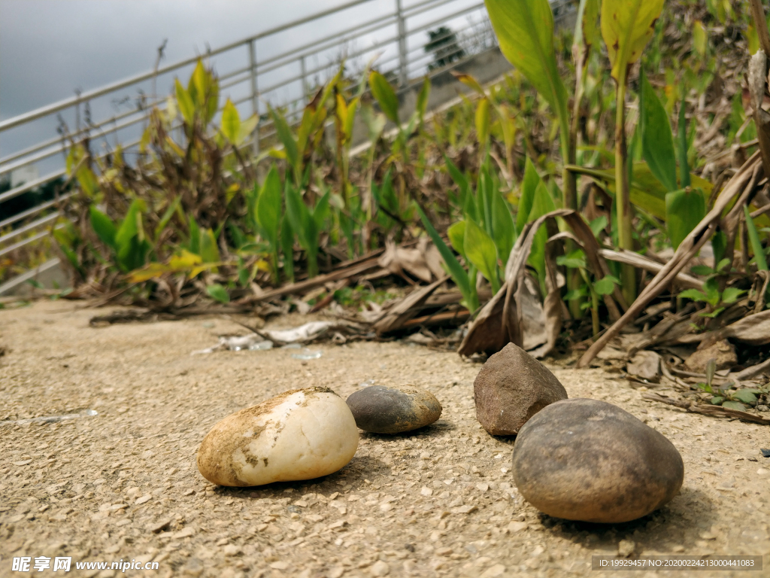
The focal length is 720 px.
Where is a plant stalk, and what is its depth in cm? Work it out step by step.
Position in the image: (622, 190)
Edge pixels: (619, 74), (629, 302)
Size in the image = sqrt((629 - 619)^2 + (302 - 74)^2) = 228 px
Actual size ≈ 15.1 cm
Depth = focal length * actual size / size in the image = 720 * 15.1 / 228 = 47.7 cm
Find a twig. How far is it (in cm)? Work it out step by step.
Position in the image: (679, 256)
Edge pixels: (583, 366), (761, 157)
Size in the image = sqrt((761 - 583)^2 + (366 - 157)^2) = 275 px
Actual size ≈ 16.1 cm
Depth = focal length * actual size / size in the image = 720 * 16.1 / 275 = 42.2 cm
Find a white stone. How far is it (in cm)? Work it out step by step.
Position in the image: (281, 440)
Edge pixels: (198, 461), (355, 421)
Size in the image = sqrt((355 - 198)^2 + (461 - 421)^2) = 162 px
Actual size ≈ 7.1 cm
Depth = focal length * actual size / size in the image = 720 * 7.1 / 162 = 31.6 cm
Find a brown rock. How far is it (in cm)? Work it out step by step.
Position in the image: (595, 463)
Edge pixels: (514, 451), (682, 477)
Size in the image = sqrt((682 - 514)^2 + (477 - 451)^2) = 170 px
Actual size ≈ 6.5 cm
Depth = focal length * actual size / size in the image = 720 * 6.5 / 170 = 27.5 cm
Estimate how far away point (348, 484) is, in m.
0.326
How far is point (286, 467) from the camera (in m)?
0.312
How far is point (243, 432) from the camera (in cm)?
31.9
